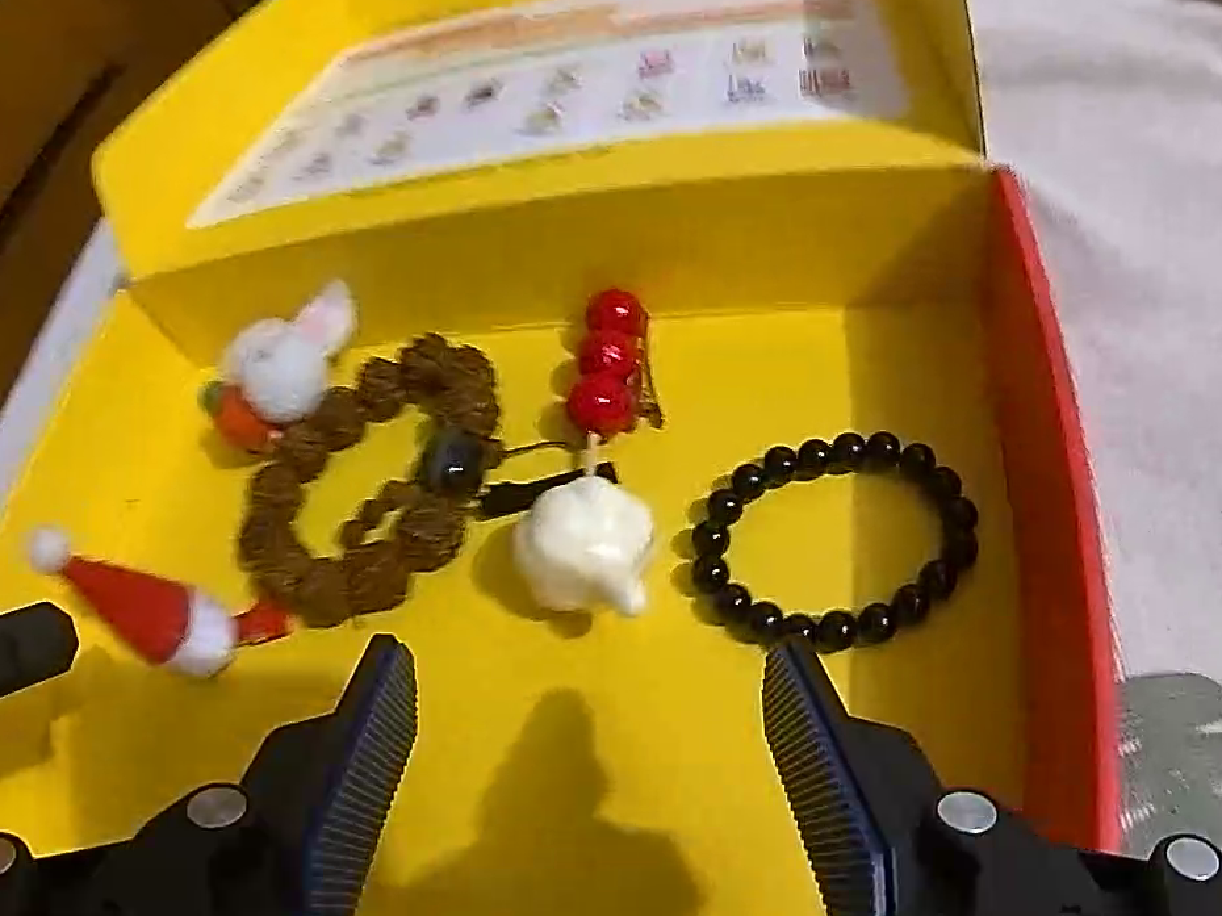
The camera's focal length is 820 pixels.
> Is the small animal charm near (x=585, y=540)'s width bigger than 0.015 m?
A) No
B) Yes
B
